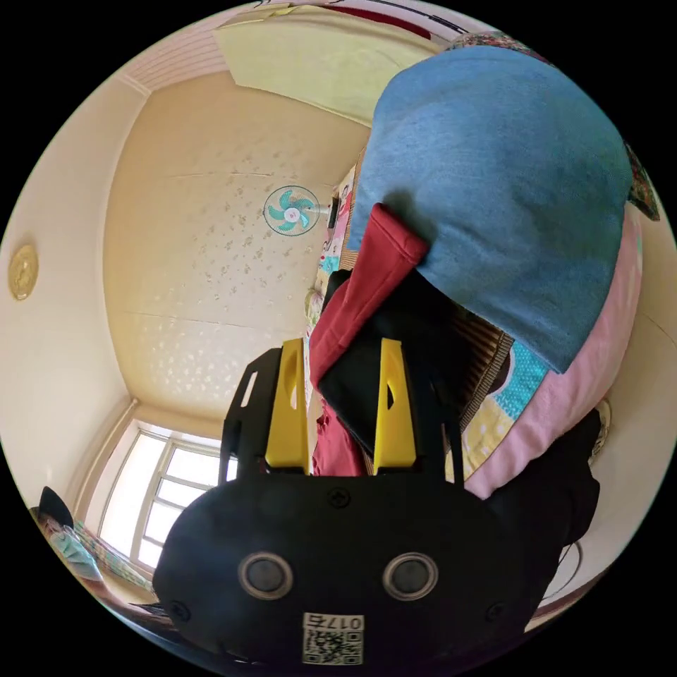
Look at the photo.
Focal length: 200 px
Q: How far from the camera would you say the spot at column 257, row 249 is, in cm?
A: Maybe 158.0 centimeters.
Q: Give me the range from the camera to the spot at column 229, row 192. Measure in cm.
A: Looks like 126.4 centimeters.
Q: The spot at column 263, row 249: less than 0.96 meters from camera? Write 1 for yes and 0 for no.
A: 0
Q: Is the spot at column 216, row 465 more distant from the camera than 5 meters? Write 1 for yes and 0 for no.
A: 0
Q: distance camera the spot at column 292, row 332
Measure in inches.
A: Approximately 80.2 inches.
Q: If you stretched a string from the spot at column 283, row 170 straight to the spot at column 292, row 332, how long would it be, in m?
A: Roughly 1.556 meters in a straight line.
